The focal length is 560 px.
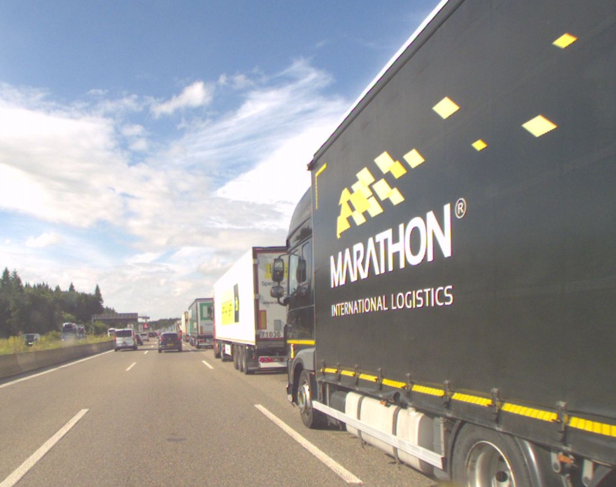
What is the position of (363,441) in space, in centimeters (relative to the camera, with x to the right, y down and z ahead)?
(62, 223, 649)

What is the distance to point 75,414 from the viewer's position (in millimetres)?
9551

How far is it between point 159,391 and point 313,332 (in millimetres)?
7097

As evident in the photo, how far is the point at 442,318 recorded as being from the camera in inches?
188

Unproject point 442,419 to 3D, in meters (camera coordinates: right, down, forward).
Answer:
(1.04, 1.39, 4.73)

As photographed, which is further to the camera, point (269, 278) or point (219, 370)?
point (219, 370)

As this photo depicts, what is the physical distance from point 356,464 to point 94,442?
3470mm

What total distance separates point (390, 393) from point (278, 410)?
539 cm

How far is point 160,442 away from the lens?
7.11 metres

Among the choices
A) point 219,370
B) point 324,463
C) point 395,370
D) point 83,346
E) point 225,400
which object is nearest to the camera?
point 395,370

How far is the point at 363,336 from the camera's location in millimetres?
6186

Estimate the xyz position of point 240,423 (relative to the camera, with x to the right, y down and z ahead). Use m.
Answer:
(-1.06, 2.88, 8.90)

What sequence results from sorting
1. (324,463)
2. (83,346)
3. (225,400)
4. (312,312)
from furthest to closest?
(83,346) → (225,400) → (312,312) → (324,463)

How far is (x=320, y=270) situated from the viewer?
772 cm

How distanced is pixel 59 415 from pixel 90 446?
3.26 metres

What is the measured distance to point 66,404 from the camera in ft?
35.3

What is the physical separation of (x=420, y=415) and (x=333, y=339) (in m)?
2.21

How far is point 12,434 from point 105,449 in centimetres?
200

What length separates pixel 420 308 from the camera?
5.06 metres

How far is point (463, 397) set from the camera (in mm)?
4555

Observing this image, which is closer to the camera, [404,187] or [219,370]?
[404,187]

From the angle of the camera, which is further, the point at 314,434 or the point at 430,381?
the point at 314,434

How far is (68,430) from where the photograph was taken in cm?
783
